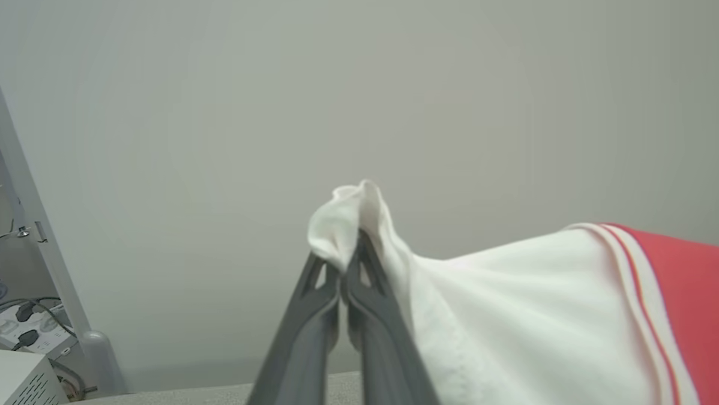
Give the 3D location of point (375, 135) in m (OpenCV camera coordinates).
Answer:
(0.020, -0.085, 0.474)

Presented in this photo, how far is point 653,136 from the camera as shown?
0.540 metres

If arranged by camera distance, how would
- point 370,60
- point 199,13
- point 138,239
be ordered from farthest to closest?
point 138,239 → point 370,60 → point 199,13

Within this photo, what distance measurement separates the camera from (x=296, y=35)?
40.8 centimetres

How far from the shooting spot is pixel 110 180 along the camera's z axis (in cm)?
44.1

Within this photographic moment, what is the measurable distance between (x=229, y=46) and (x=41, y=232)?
0.366 m

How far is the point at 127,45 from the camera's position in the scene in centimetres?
38.0

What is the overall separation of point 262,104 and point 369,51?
0.456 ft

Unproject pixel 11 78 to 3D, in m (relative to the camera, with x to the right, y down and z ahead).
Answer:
(-0.390, -0.141, 0.371)

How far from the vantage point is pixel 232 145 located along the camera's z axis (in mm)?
447

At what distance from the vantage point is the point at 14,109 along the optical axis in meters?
0.386

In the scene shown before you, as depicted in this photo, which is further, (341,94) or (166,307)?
(166,307)

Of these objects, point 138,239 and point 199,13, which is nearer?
point 199,13

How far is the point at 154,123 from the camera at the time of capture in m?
0.420

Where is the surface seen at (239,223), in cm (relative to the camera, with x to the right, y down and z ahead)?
(-16.6, 2.8, 49.5)

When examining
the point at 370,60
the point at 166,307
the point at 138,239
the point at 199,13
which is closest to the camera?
the point at 199,13

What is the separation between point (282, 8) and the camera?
394mm

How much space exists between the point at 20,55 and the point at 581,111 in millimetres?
676

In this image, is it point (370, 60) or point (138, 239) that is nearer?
point (370, 60)

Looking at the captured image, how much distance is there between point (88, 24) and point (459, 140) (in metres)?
0.451

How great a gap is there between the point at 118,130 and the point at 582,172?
623 mm

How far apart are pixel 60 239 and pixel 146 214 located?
0.441 feet

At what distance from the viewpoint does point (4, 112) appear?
38.6cm
